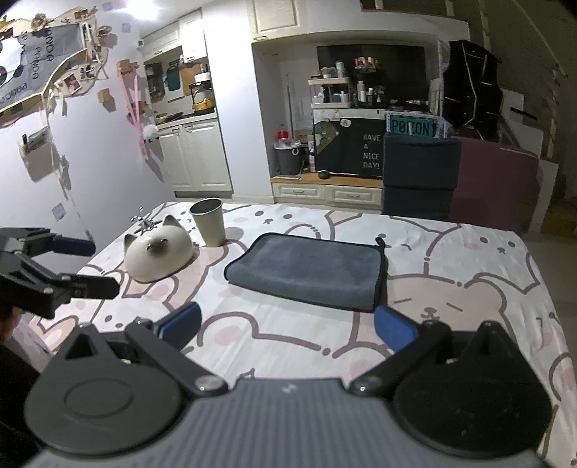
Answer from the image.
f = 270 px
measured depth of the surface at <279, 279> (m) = 0.499
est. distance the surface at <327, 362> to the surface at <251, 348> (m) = 0.122
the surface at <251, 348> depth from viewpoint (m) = 0.403
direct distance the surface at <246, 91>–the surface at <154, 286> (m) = 1.996
